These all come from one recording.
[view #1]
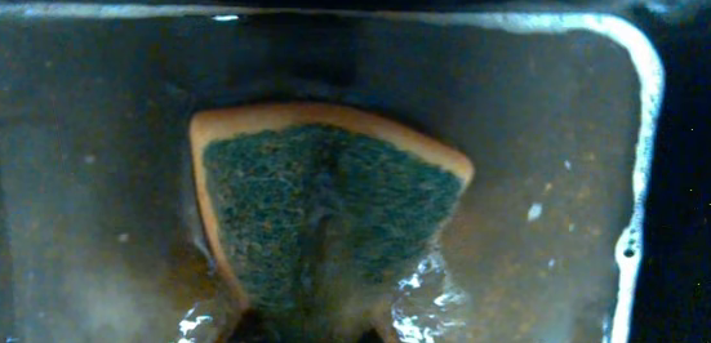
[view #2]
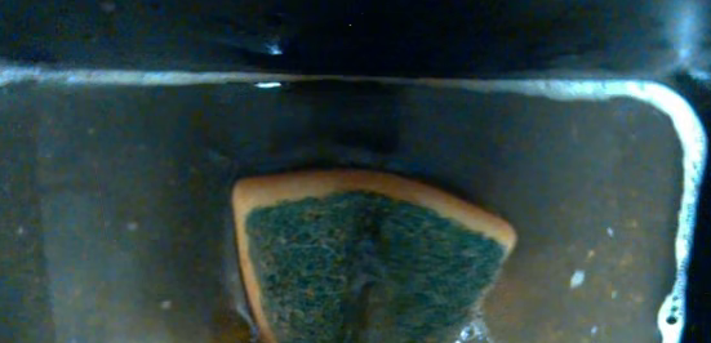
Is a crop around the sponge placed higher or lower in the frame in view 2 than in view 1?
lower
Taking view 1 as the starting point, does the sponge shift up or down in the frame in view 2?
down
